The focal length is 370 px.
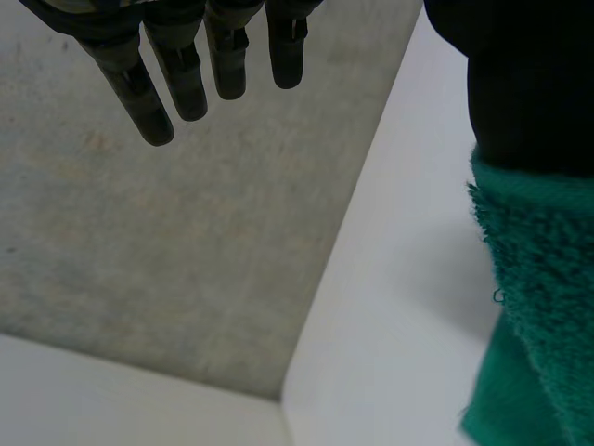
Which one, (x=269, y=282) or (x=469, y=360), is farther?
(x=269, y=282)

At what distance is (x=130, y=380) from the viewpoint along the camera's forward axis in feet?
1.783

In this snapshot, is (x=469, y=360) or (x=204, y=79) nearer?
(x=469, y=360)

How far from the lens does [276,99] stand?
1.949 feet

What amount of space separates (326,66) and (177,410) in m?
0.579

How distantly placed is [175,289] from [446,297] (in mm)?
435

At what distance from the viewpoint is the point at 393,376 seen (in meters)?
0.338

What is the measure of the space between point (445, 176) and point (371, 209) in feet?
0.551

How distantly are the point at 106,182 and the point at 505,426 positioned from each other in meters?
0.570

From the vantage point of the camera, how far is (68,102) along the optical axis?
53.3 centimetres

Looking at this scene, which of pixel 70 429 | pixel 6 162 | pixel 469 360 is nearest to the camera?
pixel 469 360

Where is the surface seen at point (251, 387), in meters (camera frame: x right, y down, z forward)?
(-0.082, 0.282, 0.633)

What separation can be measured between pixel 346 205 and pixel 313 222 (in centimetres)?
6.6

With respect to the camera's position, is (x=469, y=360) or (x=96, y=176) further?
(x=96, y=176)

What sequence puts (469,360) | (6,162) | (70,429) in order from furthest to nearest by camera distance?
(6,162), (70,429), (469,360)

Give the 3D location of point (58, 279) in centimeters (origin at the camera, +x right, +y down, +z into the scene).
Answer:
(-36.7, 8.2, 55.6)

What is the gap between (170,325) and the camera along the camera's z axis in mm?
597

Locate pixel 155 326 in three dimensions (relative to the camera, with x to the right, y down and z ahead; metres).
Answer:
(-0.232, 0.164, 0.592)

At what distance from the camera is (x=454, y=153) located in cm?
37.1

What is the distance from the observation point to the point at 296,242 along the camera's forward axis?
0.625 meters

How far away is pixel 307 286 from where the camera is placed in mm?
636

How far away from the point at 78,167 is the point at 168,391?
0.365m

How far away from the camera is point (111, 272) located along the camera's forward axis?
570 mm
